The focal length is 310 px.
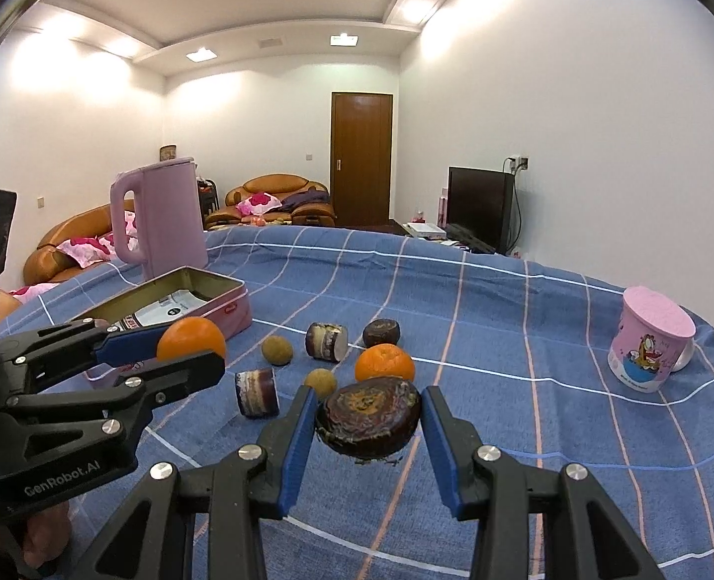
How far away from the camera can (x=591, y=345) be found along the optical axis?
0.943 ft

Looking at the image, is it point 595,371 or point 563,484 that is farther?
point 595,371

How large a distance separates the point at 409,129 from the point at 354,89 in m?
1.17

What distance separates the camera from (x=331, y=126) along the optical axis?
13.047ft

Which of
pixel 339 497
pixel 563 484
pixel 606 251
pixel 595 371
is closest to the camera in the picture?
pixel 563 484

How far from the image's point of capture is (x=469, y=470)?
6.7 centimetres

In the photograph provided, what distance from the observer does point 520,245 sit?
1520 millimetres

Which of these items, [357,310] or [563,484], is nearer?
[563,484]

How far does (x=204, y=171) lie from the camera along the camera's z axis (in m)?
3.89

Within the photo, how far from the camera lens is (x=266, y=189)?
3817 millimetres

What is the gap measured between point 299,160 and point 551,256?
374.0 cm

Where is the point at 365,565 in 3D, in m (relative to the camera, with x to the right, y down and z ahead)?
(0.003, 0.137, 0.106)

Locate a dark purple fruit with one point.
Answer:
[368, 417]

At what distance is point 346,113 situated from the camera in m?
3.93

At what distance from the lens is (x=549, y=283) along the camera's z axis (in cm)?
34.0

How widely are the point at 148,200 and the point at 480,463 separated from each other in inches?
22.24

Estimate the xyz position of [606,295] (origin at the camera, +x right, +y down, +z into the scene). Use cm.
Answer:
(32.9, 0.0, 30.4)

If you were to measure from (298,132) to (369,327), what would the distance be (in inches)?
172.65
